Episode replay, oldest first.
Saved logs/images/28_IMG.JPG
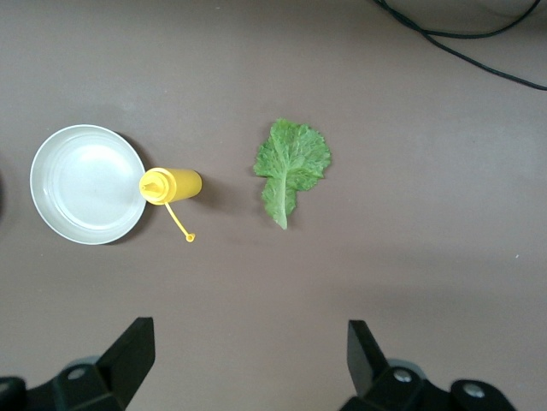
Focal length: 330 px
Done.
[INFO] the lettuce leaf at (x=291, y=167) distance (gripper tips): 38.9 cm.
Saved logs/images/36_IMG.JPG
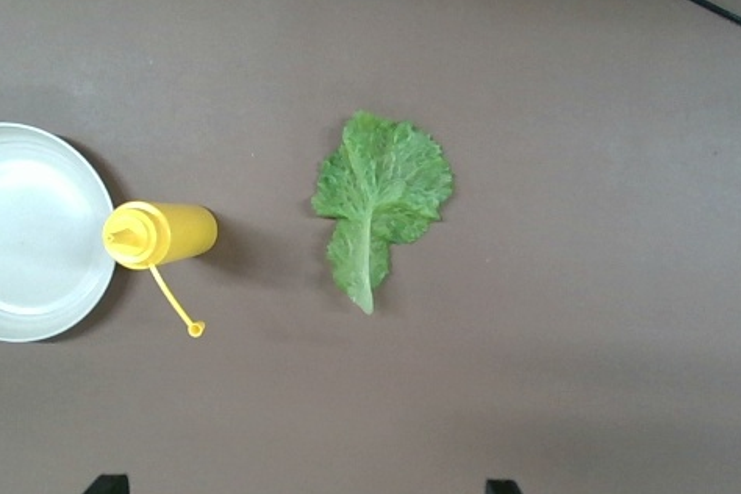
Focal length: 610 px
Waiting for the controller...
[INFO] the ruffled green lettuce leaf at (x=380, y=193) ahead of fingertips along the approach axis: 38.1 cm.
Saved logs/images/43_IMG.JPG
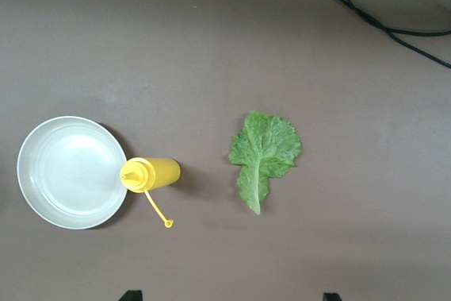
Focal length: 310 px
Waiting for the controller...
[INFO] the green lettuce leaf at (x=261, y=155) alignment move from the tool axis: Right by 2.5 cm, up by 7.3 cm.
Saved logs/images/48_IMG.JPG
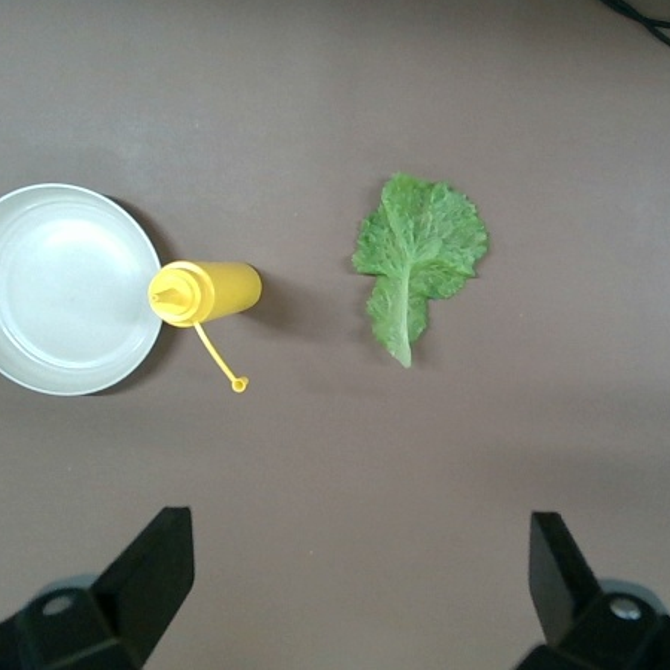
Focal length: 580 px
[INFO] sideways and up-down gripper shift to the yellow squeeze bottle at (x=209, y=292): Left by 12.9 cm, up by 4.6 cm.
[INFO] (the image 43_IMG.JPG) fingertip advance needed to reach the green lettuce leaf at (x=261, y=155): 37.4 cm.
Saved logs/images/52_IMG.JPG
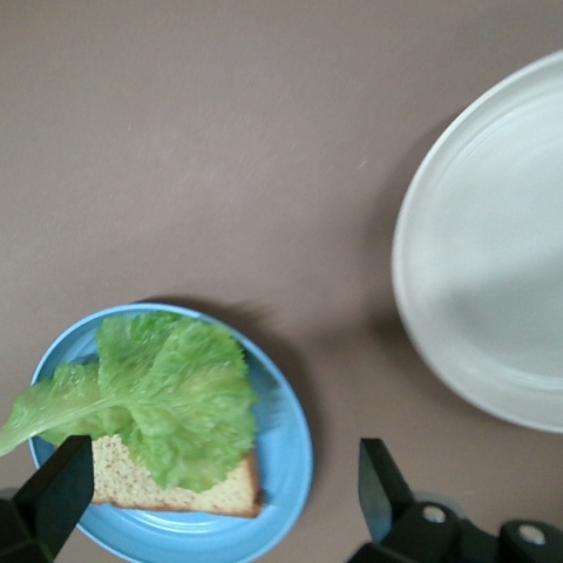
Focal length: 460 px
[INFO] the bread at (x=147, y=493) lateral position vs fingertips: Left by 6.7 cm.
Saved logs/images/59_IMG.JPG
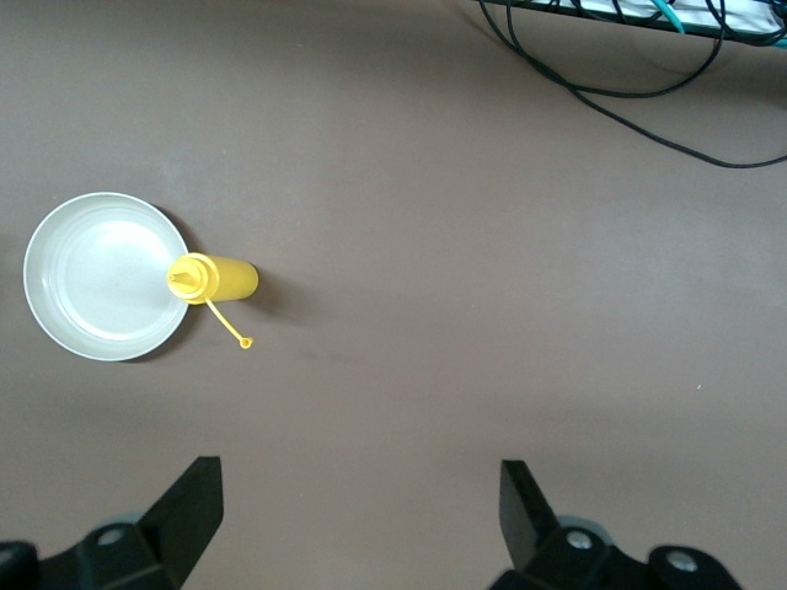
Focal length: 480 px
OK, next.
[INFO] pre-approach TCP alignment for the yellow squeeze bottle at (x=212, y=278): Left by 15.4 cm, up by 4.5 cm.
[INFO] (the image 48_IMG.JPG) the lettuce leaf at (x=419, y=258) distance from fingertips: 38.1 cm.
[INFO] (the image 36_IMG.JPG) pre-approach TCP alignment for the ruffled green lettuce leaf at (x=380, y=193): Right by 3.9 cm, up by 8.6 cm.
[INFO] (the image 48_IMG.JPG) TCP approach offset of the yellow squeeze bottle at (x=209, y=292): 26.5 cm.
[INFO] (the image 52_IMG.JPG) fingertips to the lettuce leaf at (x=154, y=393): 12.2 cm.
